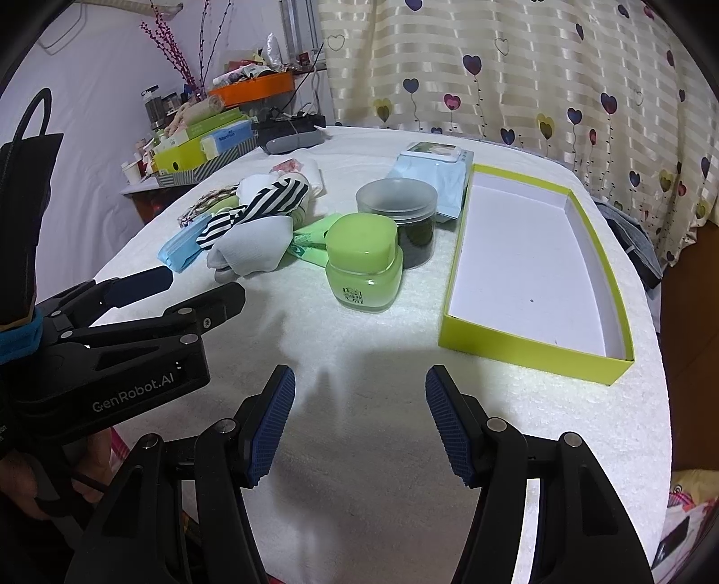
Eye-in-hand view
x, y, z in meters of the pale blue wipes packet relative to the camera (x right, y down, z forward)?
0.075, -0.136, 0.250
